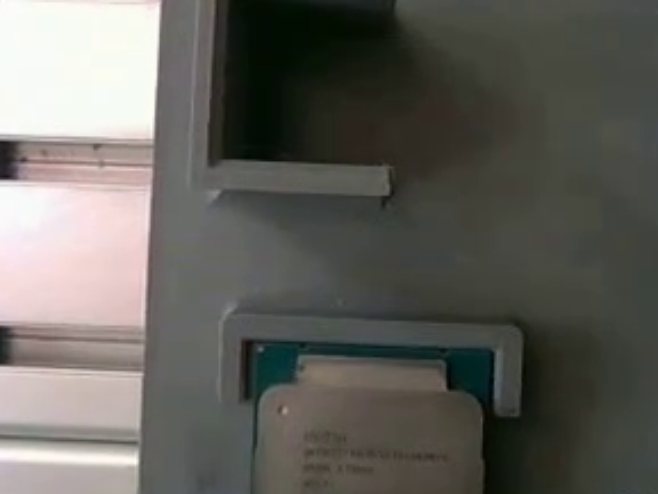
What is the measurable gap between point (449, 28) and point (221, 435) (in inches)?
3.75

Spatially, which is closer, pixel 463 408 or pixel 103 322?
pixel 463 408

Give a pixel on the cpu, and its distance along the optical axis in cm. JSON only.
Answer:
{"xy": [365, 479], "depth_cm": 17.3}

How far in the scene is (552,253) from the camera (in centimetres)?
18.5

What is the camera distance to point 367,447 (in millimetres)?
173

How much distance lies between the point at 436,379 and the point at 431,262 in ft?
0.081

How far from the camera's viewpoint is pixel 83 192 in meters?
0.193

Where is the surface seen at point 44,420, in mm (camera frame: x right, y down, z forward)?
(-61, 37, 197)

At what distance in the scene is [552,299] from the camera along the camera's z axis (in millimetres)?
186

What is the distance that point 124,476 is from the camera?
197 millimetres

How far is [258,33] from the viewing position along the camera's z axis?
17.6 centimetres

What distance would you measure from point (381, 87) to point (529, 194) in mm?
37

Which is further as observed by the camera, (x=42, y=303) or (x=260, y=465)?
(x=42, y=303)

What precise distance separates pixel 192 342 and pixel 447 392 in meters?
0.053

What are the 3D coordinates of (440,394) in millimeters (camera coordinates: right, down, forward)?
(21, 28, 173)

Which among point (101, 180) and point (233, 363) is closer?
point (233, 363)

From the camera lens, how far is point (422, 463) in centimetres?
17.3

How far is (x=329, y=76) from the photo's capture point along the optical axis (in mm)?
183
